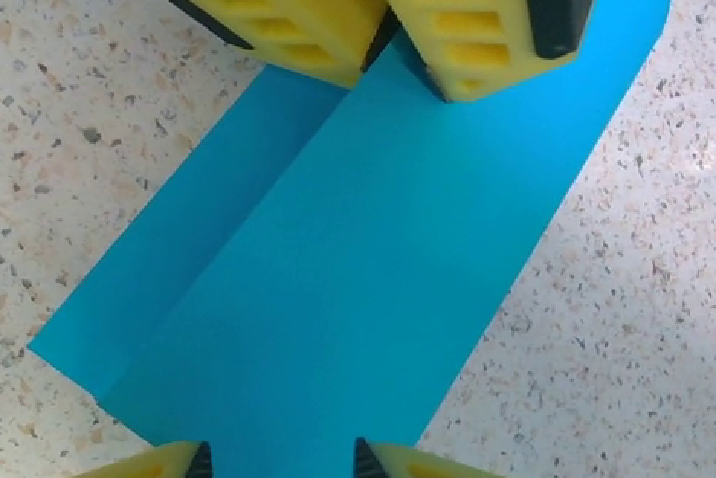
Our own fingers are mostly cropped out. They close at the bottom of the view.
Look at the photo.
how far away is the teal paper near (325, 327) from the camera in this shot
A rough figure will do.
5 inches

